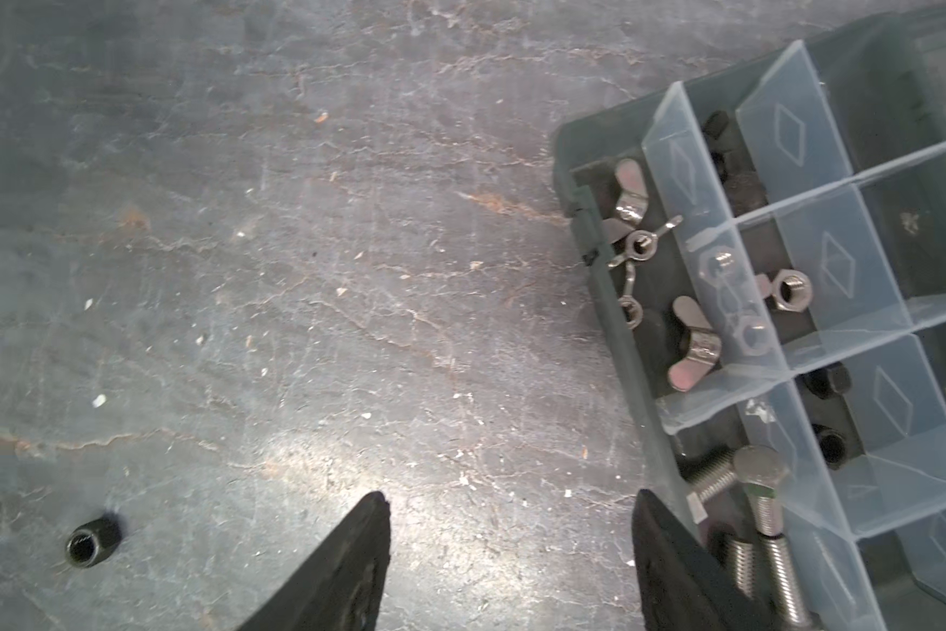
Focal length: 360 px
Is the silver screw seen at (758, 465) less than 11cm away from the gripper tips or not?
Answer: No.
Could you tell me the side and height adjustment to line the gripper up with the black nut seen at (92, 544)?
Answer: It needs 24.9cm left and 12.7cm down.
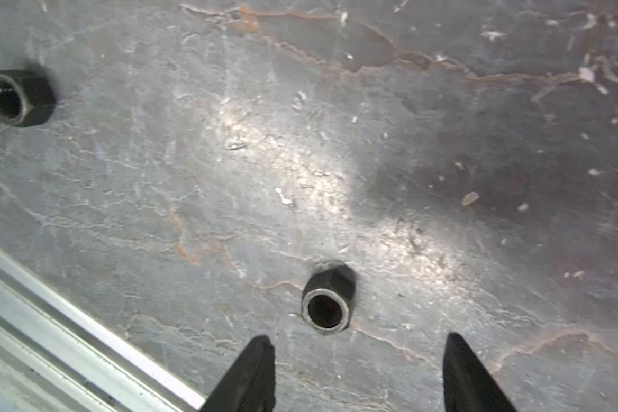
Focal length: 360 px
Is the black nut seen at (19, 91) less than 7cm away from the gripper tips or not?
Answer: No.
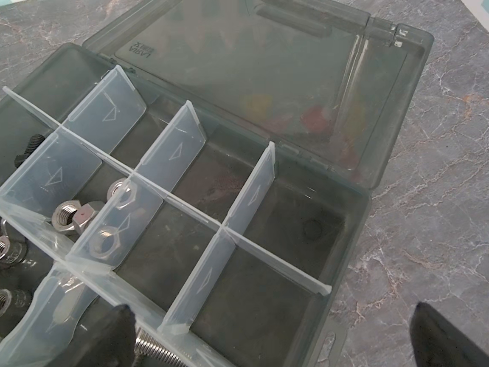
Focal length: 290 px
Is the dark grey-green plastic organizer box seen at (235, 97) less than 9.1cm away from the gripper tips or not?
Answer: No.
